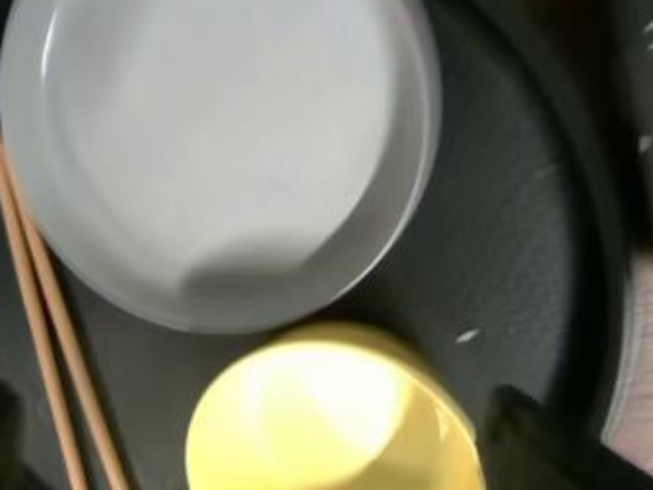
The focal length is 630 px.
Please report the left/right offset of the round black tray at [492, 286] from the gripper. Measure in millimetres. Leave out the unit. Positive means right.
+99
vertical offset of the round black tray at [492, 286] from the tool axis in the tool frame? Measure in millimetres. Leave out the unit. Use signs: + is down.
+73
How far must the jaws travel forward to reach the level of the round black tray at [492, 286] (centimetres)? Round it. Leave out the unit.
15
